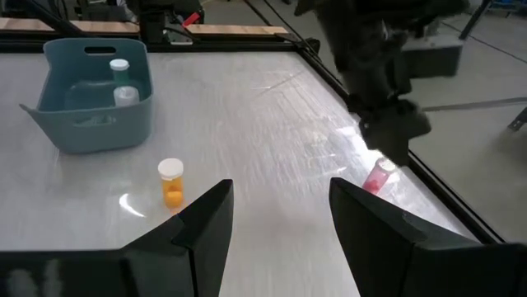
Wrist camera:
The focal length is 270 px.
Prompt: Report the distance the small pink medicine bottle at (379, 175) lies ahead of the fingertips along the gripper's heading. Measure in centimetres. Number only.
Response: 22.1

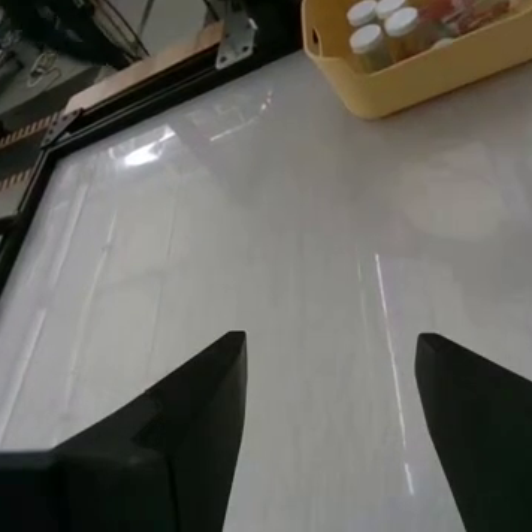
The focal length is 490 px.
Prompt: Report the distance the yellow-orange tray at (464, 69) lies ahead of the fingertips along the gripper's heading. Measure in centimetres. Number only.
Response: 31.0

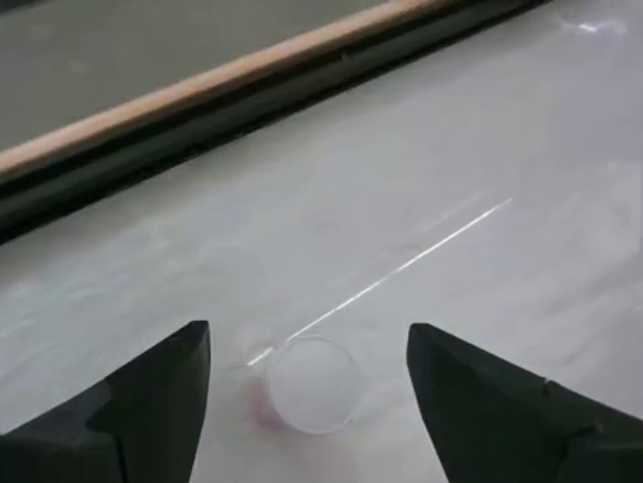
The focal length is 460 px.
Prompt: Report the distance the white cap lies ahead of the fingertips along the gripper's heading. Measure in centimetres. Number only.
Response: 6.0

